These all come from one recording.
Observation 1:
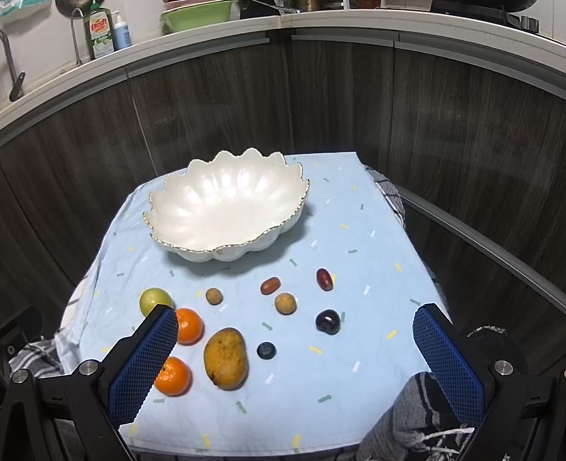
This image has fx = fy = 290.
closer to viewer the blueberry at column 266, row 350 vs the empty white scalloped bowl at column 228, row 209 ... the blueberry
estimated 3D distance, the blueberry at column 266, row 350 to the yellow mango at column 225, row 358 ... 51 millimetres
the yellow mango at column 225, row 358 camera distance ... 282 millimetres
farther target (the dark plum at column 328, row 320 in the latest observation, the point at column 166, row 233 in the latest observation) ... the point at column 166, row 233 in the latest observation
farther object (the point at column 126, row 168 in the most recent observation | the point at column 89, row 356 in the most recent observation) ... the point at column 126, row 168 in the most recent observation
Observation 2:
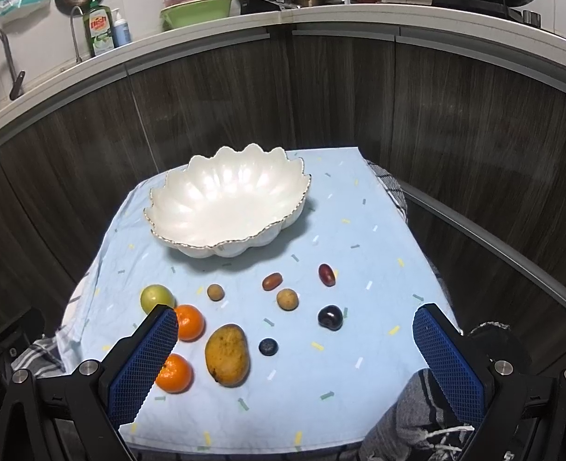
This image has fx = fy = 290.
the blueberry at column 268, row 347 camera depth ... 307 millimetres
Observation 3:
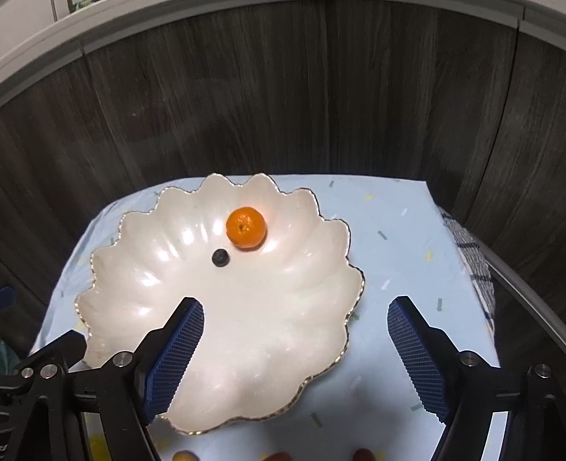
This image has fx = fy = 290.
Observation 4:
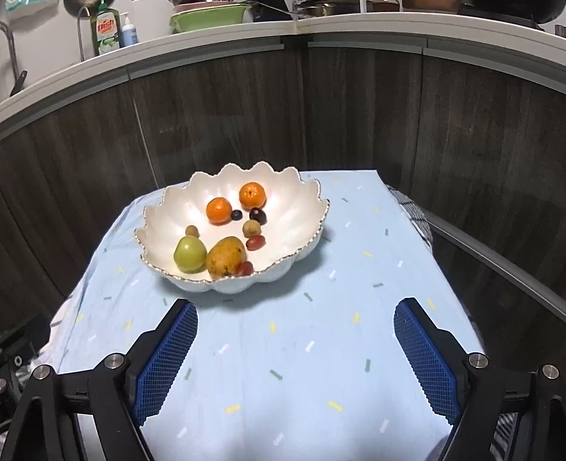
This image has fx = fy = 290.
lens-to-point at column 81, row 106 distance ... 460 millimetres
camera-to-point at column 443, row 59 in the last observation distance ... 358 millimetres
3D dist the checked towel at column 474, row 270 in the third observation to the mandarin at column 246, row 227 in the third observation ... 277 millimetres
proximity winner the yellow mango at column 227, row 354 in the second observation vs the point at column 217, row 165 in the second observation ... the yellow mango at column 227, row 354 in the second observation
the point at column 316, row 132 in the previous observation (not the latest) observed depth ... 632 millimetres
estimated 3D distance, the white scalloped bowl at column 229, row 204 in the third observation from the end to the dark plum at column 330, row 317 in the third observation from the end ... 301 millimetres
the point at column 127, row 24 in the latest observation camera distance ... 723 millimetres
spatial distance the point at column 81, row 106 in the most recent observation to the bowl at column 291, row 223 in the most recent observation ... 515 millimetres
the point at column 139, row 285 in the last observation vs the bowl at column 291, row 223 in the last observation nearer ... the point at column 139, row 285 in the last observation
